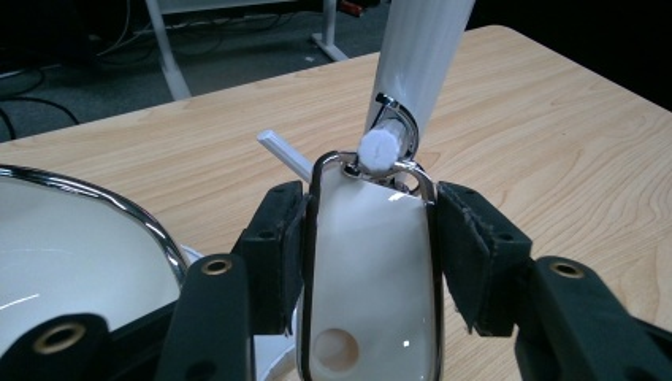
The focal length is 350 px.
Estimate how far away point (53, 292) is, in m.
0.147
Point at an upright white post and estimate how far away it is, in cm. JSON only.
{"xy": [420, 54], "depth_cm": 7.3}
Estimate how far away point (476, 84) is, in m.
0.390
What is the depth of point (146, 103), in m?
1.345
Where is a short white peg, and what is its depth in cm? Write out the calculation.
Position in the image: (379, 148)
Opposite edges: (364, 164), (402, 126)
Span in pixels = sqrt((402 - 364)^2 + (164 - 126)^2) = 54 px
True span ≈ 1.3 cm
Distance from the camera = focal length * true span / span in pixels = 350 * 1.3 / 54 = 8.4 cm
